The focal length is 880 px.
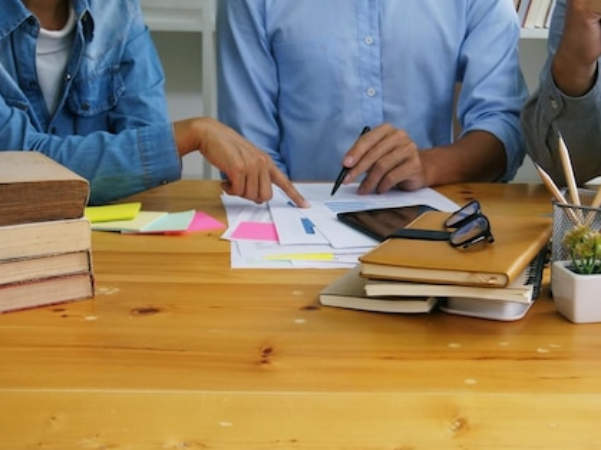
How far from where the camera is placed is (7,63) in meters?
1.48

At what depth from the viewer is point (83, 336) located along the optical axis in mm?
859

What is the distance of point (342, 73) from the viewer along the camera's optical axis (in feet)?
6.36

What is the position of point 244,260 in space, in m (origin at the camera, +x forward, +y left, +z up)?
(1.10, 0.07, -0.04)

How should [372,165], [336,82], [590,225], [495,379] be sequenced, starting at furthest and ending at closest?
[336,82]
[372,165]
[590,225]
[495,379]

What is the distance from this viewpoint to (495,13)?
6.35 feet

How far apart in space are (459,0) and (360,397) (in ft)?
4.62

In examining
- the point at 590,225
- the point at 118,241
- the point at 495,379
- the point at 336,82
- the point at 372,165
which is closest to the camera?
the point at 495,379

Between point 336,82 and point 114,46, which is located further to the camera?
point 336,82

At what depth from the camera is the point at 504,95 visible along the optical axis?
186cm

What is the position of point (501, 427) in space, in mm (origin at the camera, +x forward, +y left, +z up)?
(680, -156, -158)

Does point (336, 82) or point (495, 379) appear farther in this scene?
point (336, 82)

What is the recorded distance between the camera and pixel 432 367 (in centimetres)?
79

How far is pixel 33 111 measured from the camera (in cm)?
151

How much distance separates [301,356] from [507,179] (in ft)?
3.74

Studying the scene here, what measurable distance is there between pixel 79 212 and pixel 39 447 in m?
0.35

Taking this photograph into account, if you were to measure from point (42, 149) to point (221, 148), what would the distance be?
0.28 meters

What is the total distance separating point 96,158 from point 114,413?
29.0 inches

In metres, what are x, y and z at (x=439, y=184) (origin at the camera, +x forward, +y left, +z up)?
(1.56, -0.25, 0.07)

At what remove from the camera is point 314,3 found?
1936mm

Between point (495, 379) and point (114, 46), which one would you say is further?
point (114, 46)

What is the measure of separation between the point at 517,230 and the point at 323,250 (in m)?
0.26

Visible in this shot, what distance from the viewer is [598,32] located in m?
1.32
